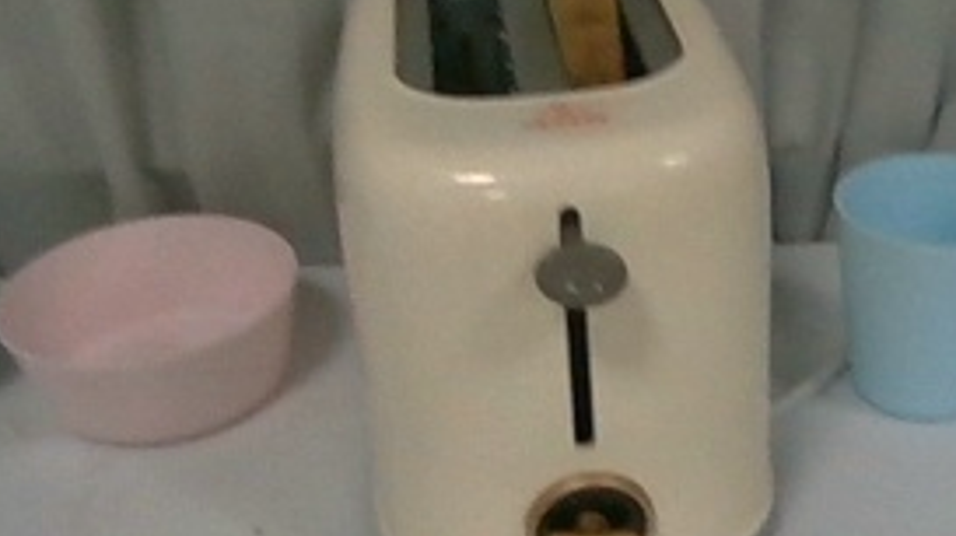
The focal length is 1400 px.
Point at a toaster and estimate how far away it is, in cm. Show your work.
Position in the image: (558, 246)
Edge pixels: (349, 277), (768, 251)
Apparent span = √((768 - 349)² + (277 - 251)²) = 420 px
Actual span ≈ 12.3 cm
Distance = focal length · actual span / apparent span = 1400 · 12.3 / 420 = 41.0 cm
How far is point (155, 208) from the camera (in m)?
0.619
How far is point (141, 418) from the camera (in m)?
0.528
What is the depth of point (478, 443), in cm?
40.8
